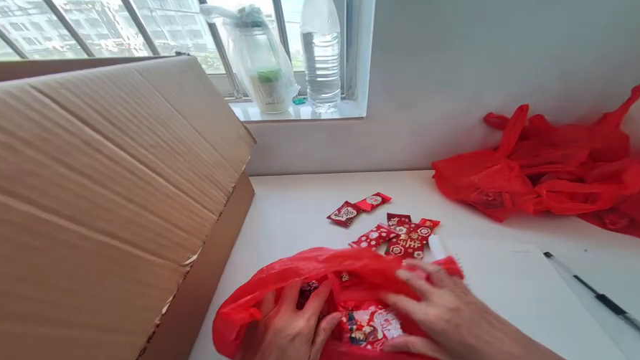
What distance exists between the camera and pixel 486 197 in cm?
36.7

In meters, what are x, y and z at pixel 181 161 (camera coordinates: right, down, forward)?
(-0.121, -0.019, 0.220)

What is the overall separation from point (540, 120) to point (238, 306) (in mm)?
629

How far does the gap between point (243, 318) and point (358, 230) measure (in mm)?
257

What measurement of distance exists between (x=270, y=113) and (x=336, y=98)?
0.142 m

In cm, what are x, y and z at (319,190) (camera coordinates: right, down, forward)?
(0.0, 3.4, 51.7)

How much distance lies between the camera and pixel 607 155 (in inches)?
14.61

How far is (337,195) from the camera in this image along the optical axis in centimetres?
51.0

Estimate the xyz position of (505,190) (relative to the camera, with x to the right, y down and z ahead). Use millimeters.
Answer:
(313, 23, 358)

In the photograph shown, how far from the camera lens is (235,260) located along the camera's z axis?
32.6cm

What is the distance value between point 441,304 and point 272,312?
0.514 feet

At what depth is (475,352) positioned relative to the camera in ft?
0.435

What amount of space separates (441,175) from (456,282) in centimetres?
31.8

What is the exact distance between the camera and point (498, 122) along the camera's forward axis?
1.454 feet

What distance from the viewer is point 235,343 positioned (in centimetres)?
18.2

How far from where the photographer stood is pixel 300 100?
1.828ft

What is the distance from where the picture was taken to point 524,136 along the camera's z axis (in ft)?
1.456
